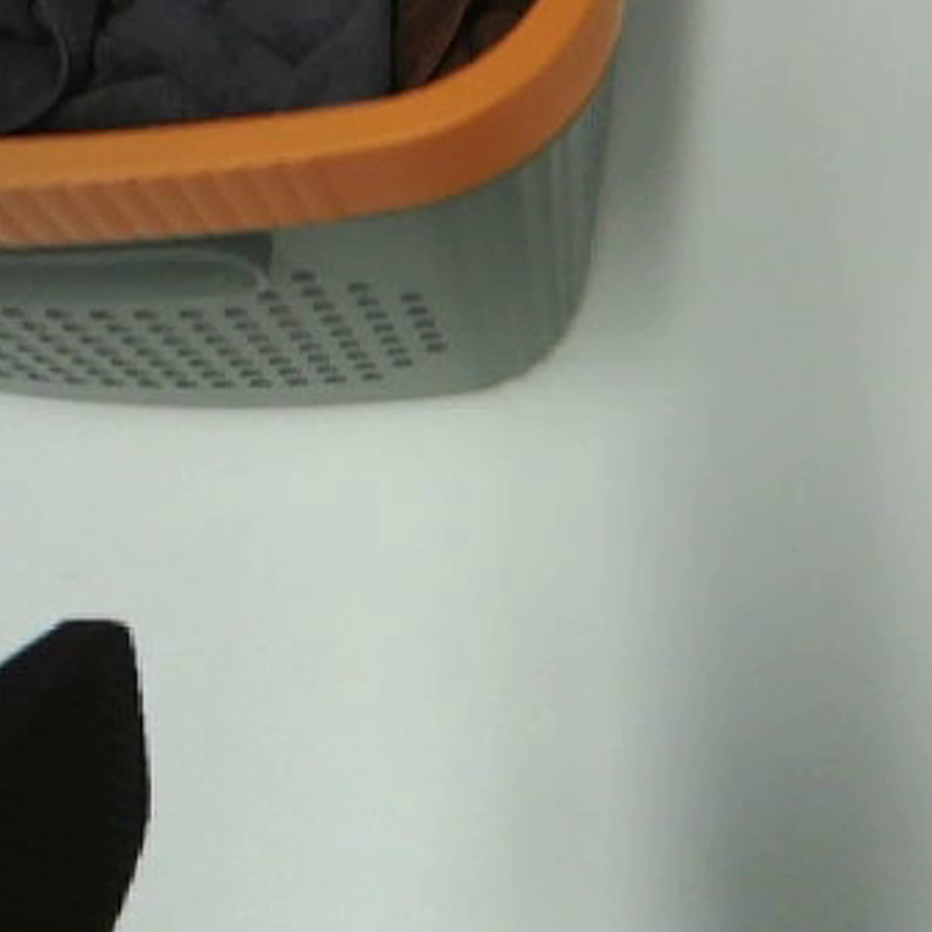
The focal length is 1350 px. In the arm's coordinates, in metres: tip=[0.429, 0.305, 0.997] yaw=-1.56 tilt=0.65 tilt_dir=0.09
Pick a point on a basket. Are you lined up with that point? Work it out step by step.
Basket: pixel (389, 248)
Spot straight below the gripper: (629, 739)
Error right in the image ≈ -0.047 m
Error up in the image ≈ 0.094 m
Image right, in the arm's axes = (cos(yaw), sin(yaw)) = (cos(-1.56), sin(-1.56)) = (0.011, -1.000)
Image up, in the arm's axes = (-sin(yaw), cos(yaw)) = (1.000, 0.011)
Move = error right × image right + error up × image up = -0.047 × (0.011, -1.000) + 0.094 × (1.000, 0.011) = (0.093, 0.048) m
Goal = tip + move = (0.429, 0.305) + (0.093, 0.048) = (0.522, 0.353) m
Distance to move = √(0.093² + 0.048²) = 0.105 m
Lined up (within 0.02 m)? 0.105 ≥ 0.02, so no
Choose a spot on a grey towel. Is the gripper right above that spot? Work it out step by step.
Grey towel: pixel (133, 4)
Spot straight below the gripper: (629, 739)
Error right in the image ≈ -0.130 m
Error up in the image ≈ 0.185 m
Image right, in the arm's axes = (cos(yaw), sin(yaw)) = (cos(-1.56), sin(-1.56)) = (0.011, -1.000)
Image up, in the arm's axes = (-sin(yaw), cos(yaw)) = (1.000, 0.011)
Move = error right × image right + error up × image up = -0.130 × (0.011, -1.000) + 0.185 × (1.000, 0.011) = (0.184, 0.132) m
Goal = tip + move = (0.429, 0.305) + (0.184, 0.132) = (0.613, 0.437) m
Distance to move = √(0.184² + 0.132²) = 0.226 m
Lined up (within 0.02 m)? 0.226 ≥ 0.02, so no
